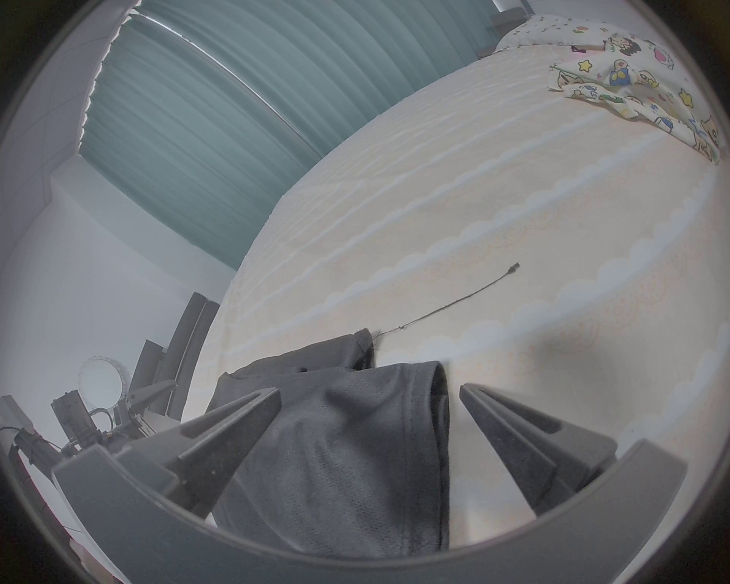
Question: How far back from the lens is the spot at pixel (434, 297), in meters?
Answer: I'd estimate 0.13 meters.

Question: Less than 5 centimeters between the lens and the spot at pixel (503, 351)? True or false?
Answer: false

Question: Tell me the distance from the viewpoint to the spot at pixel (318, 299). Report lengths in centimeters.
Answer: Approximately 22 centimeters.

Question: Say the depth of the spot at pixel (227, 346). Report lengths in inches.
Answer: Estimated at 14 inches.

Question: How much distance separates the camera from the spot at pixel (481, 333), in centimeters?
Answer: The depth is 10 centimeters.

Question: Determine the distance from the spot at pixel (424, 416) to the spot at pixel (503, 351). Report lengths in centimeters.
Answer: 5 centimeters

